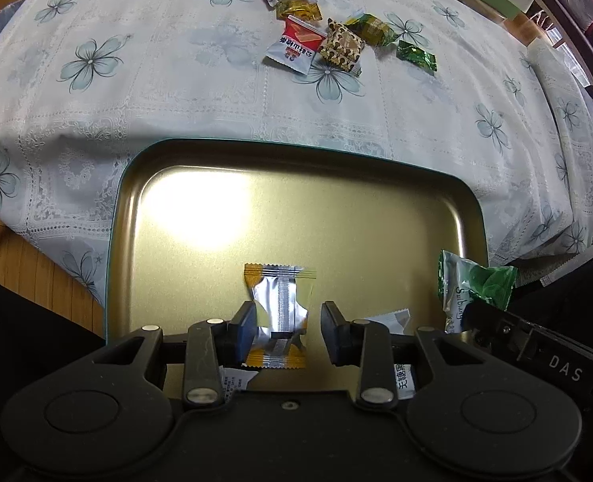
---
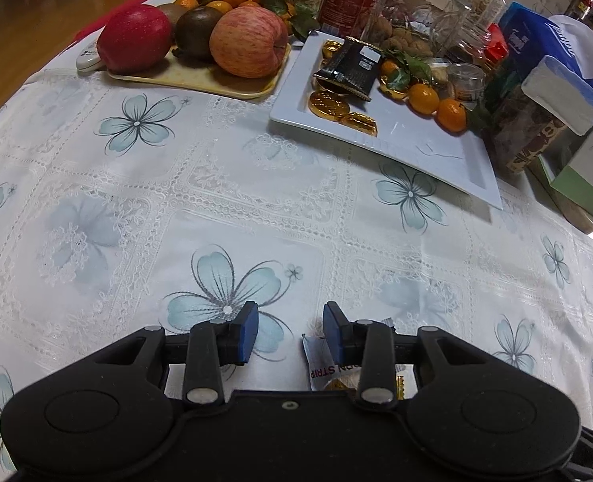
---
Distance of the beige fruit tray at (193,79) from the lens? 10.2 inches.
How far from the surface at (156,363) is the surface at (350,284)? 5.7 inches.
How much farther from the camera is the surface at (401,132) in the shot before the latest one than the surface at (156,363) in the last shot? 8.0 inches.
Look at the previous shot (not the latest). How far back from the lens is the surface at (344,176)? 9.6 inches.
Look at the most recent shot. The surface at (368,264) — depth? 8.3 inches.
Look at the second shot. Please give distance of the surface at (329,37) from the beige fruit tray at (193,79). 8.1 inches.
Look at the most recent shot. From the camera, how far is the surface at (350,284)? 7.9 inches.
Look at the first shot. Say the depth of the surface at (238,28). 10.0 inches.
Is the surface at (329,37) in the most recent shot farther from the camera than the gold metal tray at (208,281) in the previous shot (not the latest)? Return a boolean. True
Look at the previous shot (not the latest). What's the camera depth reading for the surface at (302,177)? 9.3 inches.
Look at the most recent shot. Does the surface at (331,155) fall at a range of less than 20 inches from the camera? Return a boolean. True
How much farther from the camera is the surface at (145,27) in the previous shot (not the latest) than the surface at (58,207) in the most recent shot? 2.3 inches.
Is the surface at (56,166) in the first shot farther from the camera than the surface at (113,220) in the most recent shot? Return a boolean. True
